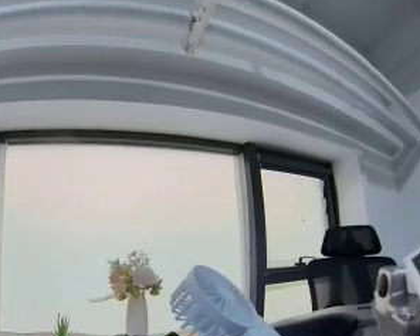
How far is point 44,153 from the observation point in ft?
3.42

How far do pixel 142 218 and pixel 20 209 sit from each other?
2.385ft

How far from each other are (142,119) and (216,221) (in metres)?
0.77

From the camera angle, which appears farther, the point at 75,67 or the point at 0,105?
the point at 75,67

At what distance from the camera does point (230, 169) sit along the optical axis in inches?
61.91

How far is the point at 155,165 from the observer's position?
1.33 metres

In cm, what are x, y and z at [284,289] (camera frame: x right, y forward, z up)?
(57.9, 141.6, -81.2)

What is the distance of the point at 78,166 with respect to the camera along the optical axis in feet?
3.64

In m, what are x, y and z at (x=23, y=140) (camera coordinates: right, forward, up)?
(-1.060, 0.983, 0.236)

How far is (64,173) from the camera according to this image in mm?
1057

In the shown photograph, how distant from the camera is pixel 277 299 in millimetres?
1363

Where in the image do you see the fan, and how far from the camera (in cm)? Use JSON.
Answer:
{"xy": [224, 312], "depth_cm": 13.4}

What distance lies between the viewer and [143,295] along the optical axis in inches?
22.18

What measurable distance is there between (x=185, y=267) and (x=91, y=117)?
1.02 metres

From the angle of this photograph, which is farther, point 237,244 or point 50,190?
point 237,244

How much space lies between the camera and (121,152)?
4.127 feet

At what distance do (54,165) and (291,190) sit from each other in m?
1.68
